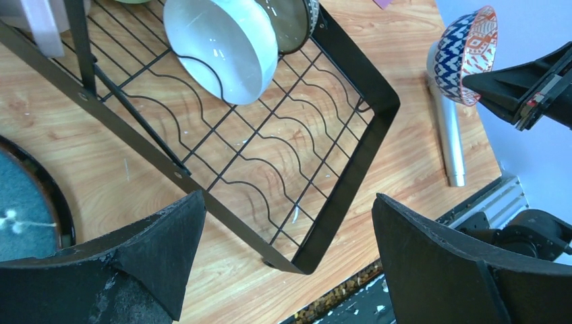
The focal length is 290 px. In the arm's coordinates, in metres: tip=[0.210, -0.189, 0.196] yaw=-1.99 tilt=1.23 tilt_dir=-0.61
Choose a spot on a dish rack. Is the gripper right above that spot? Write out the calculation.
Dish rack: pixel (274, 155)
Going straight down, the gripper lands at: (203, 225)
Error right in the image ≈ 0.081 m
Error up in the image ≈ 0.092 m
Image right, in the arm's axes = (cos(yaw), sin(yaw)) = (cos(-1.99), sin(-1.99)) = (-0.407, -0.913)
Image up, in the arm's axes = (-sin(yaw), cos(yaw)) = (0.913, -0.407)
Move = error right × image right + error up × image up = 0.081 × (-0.407, -0.913) + 0.092 × (0.913, -0.407) = (0.051, -0.111) m
New position = tip + move = (0.210, -0.189) + (0.051, -0.111) = (0.261, -0.300) m
Distance to move = √(0.051² + (-0.111)²) = 0.122 m
Lined up (within 0.02 m)? 0.122 ≥ 0.02, so no
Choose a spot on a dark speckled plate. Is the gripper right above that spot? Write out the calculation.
Dark speckled plate: pixel (36, 223)
Going straight down, the gripper lands at: (203, 225)
Error right in the image ≈ -0.127 m
Error up in the image ≈ -0.008 m
Image right, in the arm's axes = (cos(yaw), sin(yaw)) = (cos(-1.99), sin(-1.99)) = (-0.407, -0.913)
Image up, in the arm's axes = (-sin(yaw), cos(yaw)) = (0.913, -0.407)
Move = error right × image right + error up × image up = -0.127 × (-0.407, -0.913) + (-0.008) × (0.913, -0.407) = (0.044, 0.119) m
New position = tip + move = (0.210, -0.189) + (0.044, 0.119) = (0.254, -0.070) m
Distance to move = √(0.044² + 0.119²) = 0.127 m
Lined up (within 0.02 m)? 0.127 ≥ 0.02, so no
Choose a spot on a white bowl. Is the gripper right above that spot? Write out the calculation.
White bowl: pixel (219, 30)
Going straight down, the gripper lands at: (203, 225)
Error right in the image ≈ -0.017 m, after correcting for the viewing angle (in raw pixels, the point is right of the landing spot)
Error up in the image ≈ 0.194 m
Image right, in the arm's axes = (cos(yaw), sin(yaw)) = (cos(-1.99), sin(-1.99)) = (-0.407, -0.913)
Image up, in the arm's axes = (-sin(yaw), cos(yaw)) = (0.913, -0.407)
Move = error right × image right + error up × image up = -0.017 × (-0.407, -0.913) + 0.194 × (0.913, -0.407) = (0.184, -0.063) m
New position = tip + move = (0.210, -0.189) + (0.184, -0.063) = (0.394, -0.252) m
Distance to move = √(0.184² + (-0.063)²) = 0.194 m
Lined up (within 0.02 m)? 0.194 ≥ 0.02, so no
